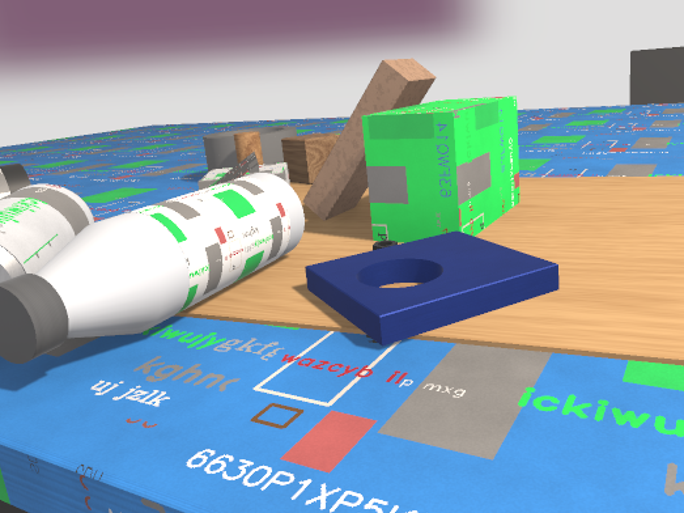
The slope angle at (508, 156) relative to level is 90 deg.
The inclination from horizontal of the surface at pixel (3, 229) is 35 deg.
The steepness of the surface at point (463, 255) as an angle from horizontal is 0 deg.
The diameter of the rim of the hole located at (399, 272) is 0.040 metres.
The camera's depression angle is 17 deg.
